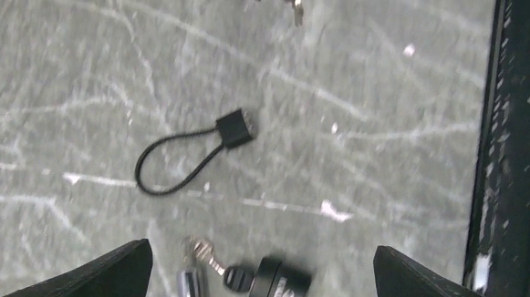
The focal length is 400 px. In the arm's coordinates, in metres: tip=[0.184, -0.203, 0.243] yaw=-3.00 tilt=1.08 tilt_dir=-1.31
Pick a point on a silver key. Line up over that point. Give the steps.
Silver key: pixel (202, 249)
Spot straight below the gripper: (327, 267)
Error right in the picture ~ -0.125 m
Error up in the picture ~ 0.018 m
Picture right, in the arm's axes = (cos(yaw), sin(yaw)) = (cos(-3.00), sin(-3.00)) = (-0.990, -0.141)
Picture up, in the arm's axes = (-sin(yaw), cos(yaw)) = (0.141, -0.990)
Move = error right * picture right + error up * picture up = -0.125 * (-0.990, -0.141) + 0.018 * (0.141, -0.990) = (0.126, 0.000) m
Target = tip + move = (0.184, -0.203) + (0.126, 0.000) = (0.310, -0.203) m
Length of the move = sqrt(0.126**2 + 0.000**2) = 0.126 m
Lined up already (within 0.02 m)? 0.126 >= 0.02, so no
